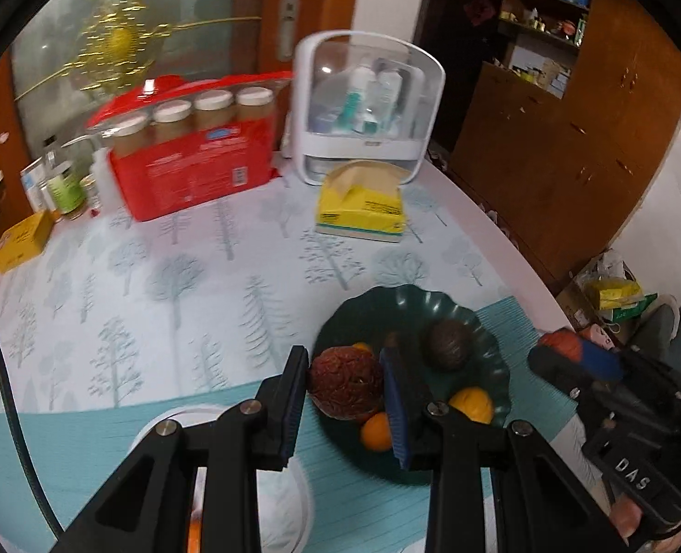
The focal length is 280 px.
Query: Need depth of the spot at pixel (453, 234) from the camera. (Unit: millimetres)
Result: around 487 mm
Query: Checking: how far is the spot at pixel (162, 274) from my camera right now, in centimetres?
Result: around 34.9 cm
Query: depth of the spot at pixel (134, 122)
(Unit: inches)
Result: around 11.0 in
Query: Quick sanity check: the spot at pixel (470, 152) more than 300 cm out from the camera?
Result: no
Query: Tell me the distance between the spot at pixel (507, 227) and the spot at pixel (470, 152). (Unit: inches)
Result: around 25.2 in
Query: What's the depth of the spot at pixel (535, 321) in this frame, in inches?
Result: around 15.1 in
